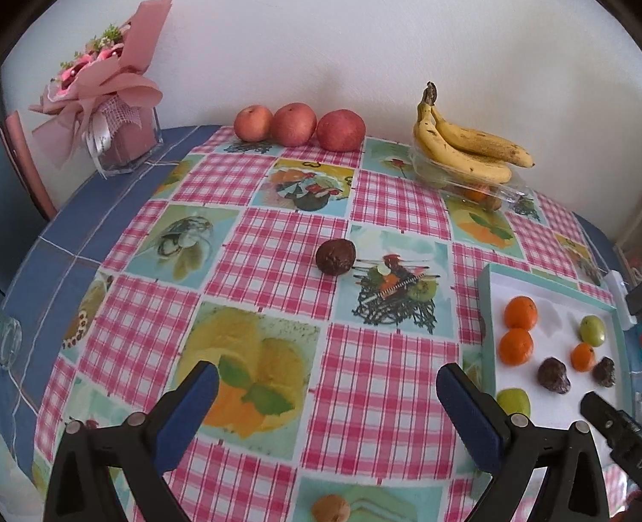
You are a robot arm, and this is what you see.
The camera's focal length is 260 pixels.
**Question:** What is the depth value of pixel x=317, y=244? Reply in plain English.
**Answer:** Approximately 10.1 inches.

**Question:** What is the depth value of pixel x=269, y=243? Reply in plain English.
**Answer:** Approximately 10.0 inches.

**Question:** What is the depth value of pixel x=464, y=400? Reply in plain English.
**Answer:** Approximately 2.8 inches.

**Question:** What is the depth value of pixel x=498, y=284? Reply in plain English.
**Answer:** Approximately 9.1 inches.

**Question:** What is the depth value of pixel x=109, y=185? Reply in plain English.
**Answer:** Approximately 13.3 inches.

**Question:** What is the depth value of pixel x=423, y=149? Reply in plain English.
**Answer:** Approximately 11.4 inches.

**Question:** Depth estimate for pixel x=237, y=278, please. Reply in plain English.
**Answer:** Estimated at 9.0 inches.

